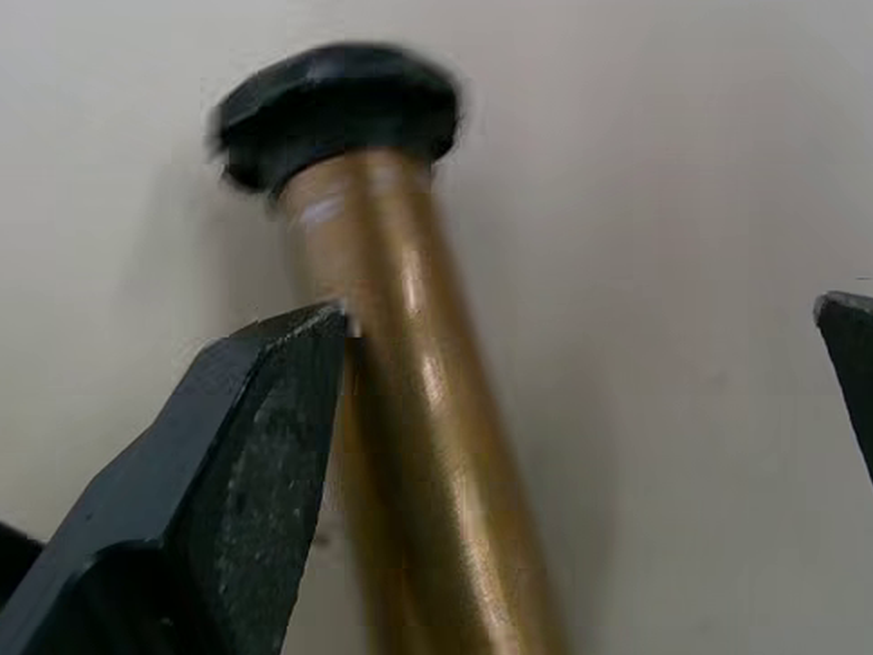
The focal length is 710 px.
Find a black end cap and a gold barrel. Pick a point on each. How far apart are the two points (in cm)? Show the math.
Black end cap: at (340, 116), depth ≈ 12.0 cm
Gold barrel: at (417, 415), depth ≈ 10.2 cm
Offset in the image plane ≈ 4.9 cm
Depth offset = 12.0 - 10.2 = 1.8 cm
Total distance = sqrt(offset in the image plane^2 + depth offset^2) = sqrt(4.9^2 + 1.8^2) = 5.2 cm
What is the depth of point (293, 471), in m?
0.08
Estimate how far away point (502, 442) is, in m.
0.11
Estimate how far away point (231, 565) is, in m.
0.06
